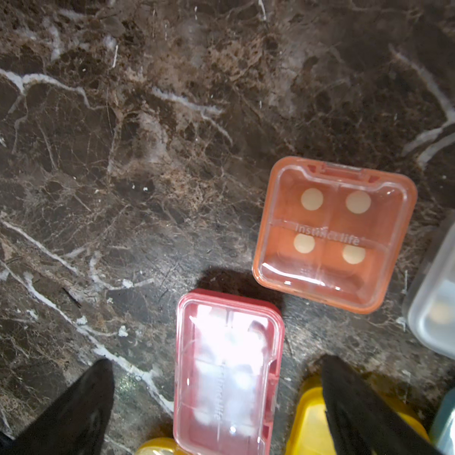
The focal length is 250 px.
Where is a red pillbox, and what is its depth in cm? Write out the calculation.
Pixel: (227, 370)
Endpoints: (175, 371), (279, 374)
Apparent size = sqrt((279 - 175)^2 + (374 - 371)^2) = 104 px
Physical size: about 6.7 cm
Depth = focal length * physical size / apparent size = 250 * 6.7 / 104 = 16.1 cm
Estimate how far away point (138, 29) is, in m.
0.156
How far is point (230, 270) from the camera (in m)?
0.170
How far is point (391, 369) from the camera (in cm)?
15.5
